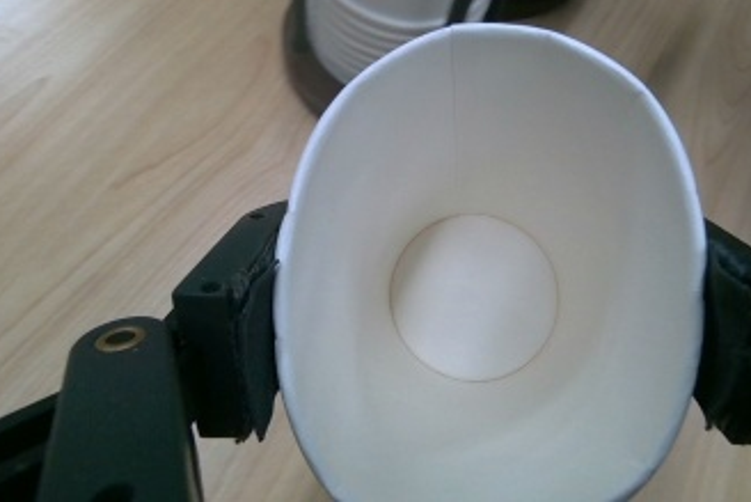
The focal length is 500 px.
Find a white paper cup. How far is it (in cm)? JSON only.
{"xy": [488, 310], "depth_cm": 12.7}
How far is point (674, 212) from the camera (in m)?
0.081
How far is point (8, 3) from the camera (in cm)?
22.3
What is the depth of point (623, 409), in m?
0.080
